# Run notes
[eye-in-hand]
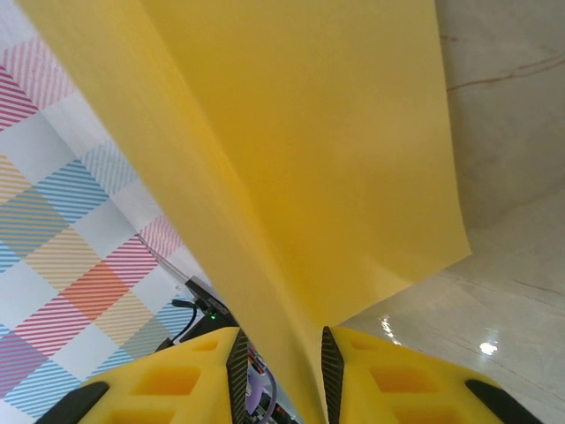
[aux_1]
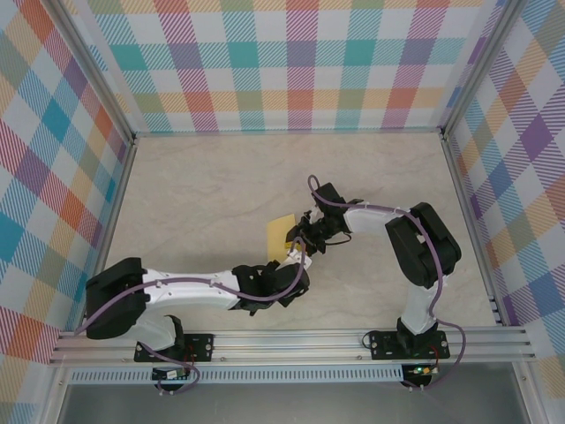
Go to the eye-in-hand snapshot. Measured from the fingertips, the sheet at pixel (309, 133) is 2.2 inches away.
